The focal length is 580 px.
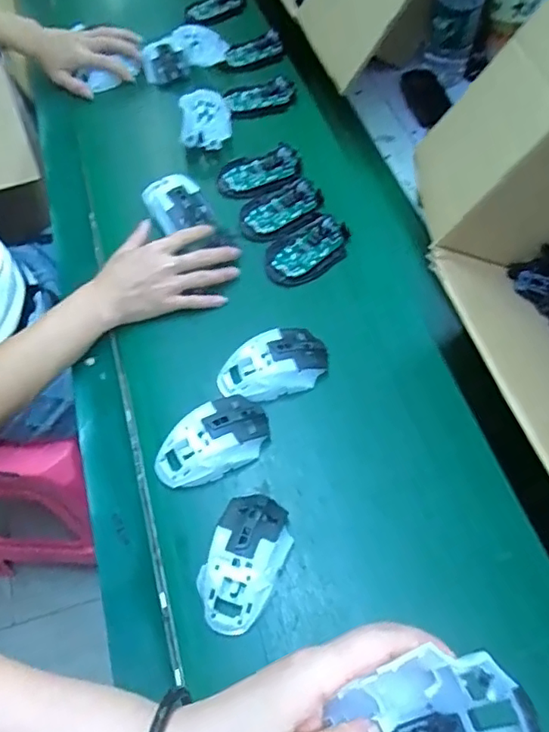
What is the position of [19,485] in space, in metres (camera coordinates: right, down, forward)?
(-0.397, 0.187, 0.910)

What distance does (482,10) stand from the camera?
2.666 ft

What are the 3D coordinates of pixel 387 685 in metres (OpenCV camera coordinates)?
(0.056, 0.158, 0.289)

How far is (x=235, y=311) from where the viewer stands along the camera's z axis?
0.68 meters

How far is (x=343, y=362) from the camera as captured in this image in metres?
0.64

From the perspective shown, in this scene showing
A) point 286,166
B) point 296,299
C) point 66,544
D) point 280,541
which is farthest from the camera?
point 66,544

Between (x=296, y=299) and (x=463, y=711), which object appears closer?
(x=463, y=711)

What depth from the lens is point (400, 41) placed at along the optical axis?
84.6 cm

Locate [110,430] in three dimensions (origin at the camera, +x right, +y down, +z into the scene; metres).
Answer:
(-0.169, 0.067, 0.603)

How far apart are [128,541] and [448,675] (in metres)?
0.34

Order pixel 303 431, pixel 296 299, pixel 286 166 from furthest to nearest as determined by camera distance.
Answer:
pixel 286 166
pixel 296 299
pixel 303 431

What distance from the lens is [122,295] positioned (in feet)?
2.08

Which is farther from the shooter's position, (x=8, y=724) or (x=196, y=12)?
(x=196, y=12)

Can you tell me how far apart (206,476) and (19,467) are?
0.47 metres

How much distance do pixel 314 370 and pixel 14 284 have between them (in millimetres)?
470

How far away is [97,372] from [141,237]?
171mm

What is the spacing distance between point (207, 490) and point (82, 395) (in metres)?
0.18

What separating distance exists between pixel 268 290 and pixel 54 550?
2.447ft

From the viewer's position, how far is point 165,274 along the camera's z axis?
0.65m

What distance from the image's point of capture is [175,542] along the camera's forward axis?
0.54 meters

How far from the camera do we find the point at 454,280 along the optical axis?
559 millimetres

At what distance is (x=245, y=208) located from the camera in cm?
76.2

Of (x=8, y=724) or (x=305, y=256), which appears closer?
(x=8, y=724)
